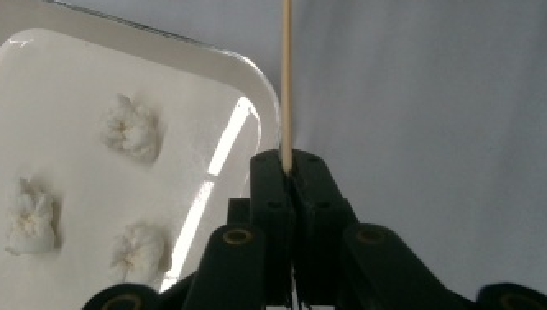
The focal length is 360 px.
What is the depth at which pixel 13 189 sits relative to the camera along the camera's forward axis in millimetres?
136

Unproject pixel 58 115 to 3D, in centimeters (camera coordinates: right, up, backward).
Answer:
(-9.7, 1.8, -15.3)

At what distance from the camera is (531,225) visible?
0.140m

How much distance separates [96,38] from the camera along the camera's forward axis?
0.154 metres

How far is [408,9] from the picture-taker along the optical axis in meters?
0.152

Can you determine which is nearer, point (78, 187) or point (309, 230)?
point (309, 230)

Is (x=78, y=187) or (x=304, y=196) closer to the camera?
(x=304, y=196)

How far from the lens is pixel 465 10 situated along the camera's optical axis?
5.94 inches

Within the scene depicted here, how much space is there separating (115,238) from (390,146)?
113 millimetres

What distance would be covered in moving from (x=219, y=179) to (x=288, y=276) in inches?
2.91

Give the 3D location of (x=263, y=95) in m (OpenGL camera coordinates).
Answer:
(-0.004, 0.023, -0.138)

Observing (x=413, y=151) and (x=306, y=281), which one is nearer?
(x=306, y=281)

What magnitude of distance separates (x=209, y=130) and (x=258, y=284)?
9.9 cm

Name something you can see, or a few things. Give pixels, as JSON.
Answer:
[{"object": "wooden skewer", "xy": [288, 69]}]

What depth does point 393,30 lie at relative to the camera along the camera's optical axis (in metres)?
0.152

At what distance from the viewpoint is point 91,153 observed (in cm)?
15.0

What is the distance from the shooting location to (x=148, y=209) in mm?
146

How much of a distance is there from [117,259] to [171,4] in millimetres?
113
